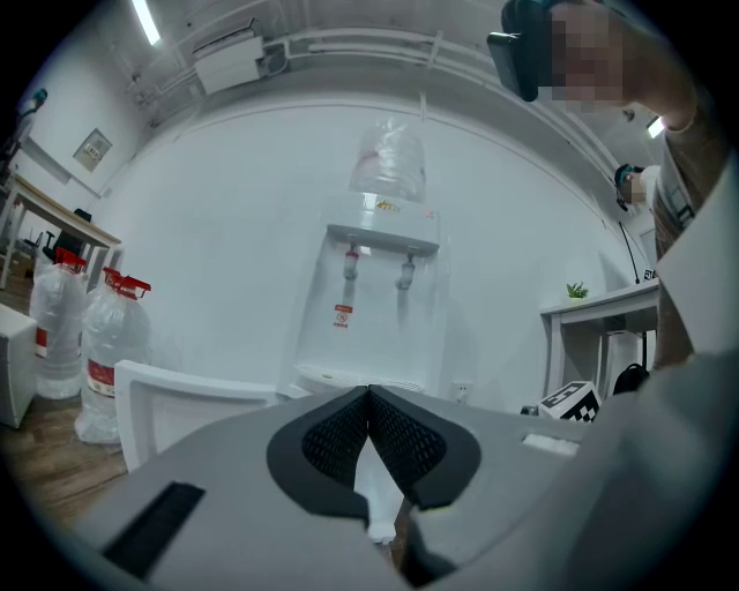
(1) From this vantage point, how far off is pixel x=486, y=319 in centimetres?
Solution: 62.8 cm
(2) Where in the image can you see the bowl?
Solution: No bowl in this image
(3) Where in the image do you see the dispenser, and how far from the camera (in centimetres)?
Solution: x=375, y=289, 35.7 cm
